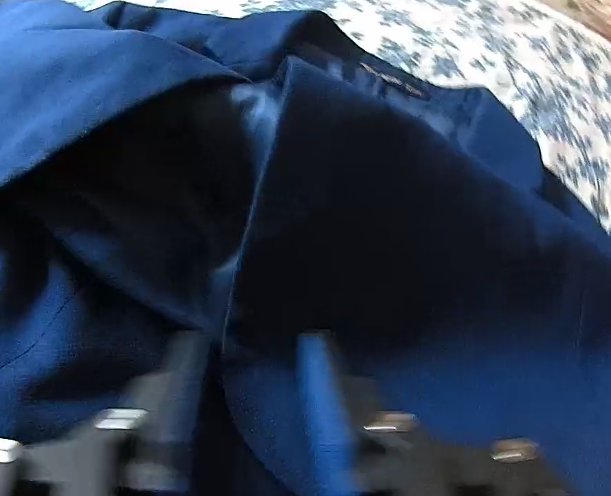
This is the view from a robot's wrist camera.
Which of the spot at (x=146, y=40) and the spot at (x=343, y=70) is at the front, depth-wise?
spot at (x=146, y=40)
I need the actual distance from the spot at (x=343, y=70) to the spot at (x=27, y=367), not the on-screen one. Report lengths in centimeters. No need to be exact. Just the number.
24
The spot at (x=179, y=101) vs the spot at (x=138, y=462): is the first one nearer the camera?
no
